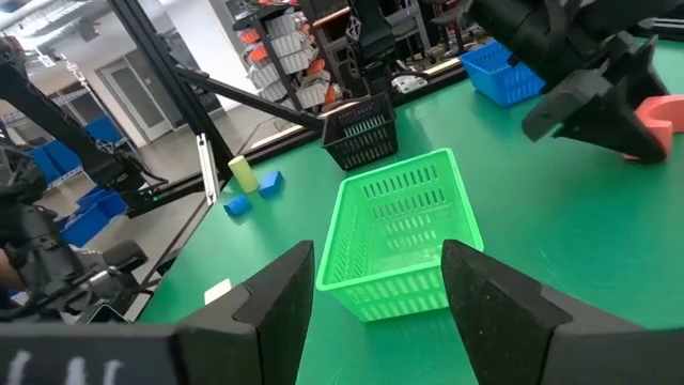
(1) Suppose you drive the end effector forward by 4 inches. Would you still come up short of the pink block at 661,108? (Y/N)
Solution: Y
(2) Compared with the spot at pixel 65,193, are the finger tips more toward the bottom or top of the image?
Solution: The finger tips are nearer the bottom of the image than the spot at pixel 65,193.
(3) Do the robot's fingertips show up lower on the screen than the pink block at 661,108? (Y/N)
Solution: Y.
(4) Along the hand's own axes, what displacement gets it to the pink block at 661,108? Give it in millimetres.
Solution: Move 254 millimetres right, 22 millimetres up and 198 millimetres forward.
